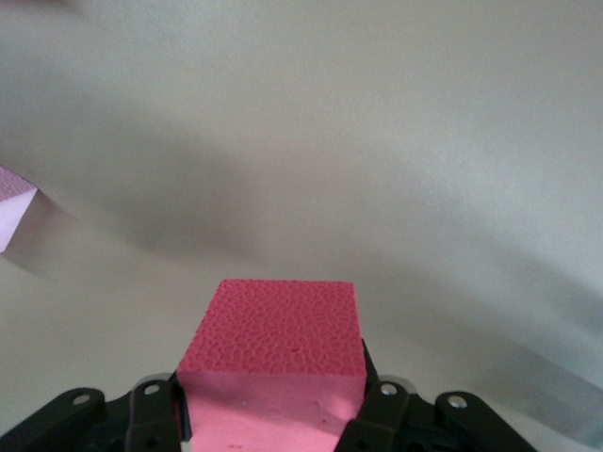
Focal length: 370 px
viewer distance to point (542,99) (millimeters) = 256
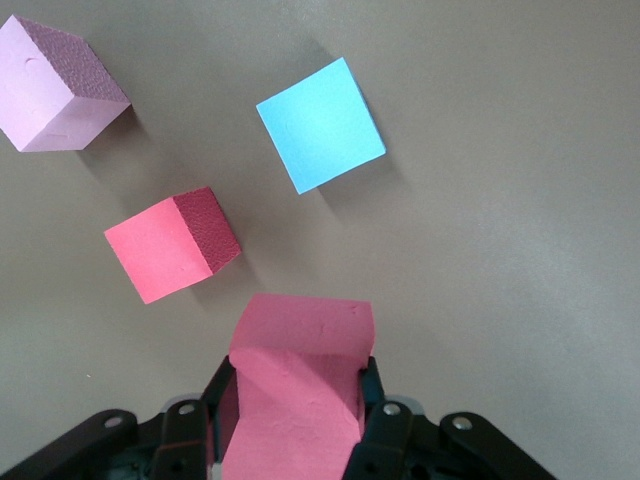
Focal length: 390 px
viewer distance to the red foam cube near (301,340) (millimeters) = 147
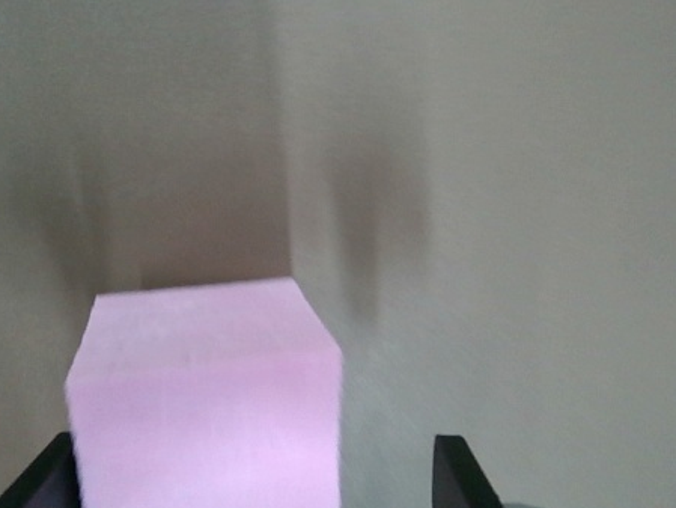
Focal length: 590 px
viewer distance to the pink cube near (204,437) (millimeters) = 131
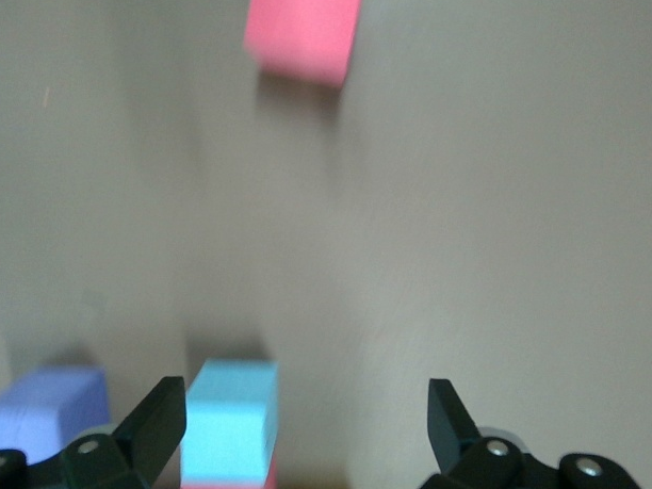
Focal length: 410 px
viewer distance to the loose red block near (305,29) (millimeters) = 236
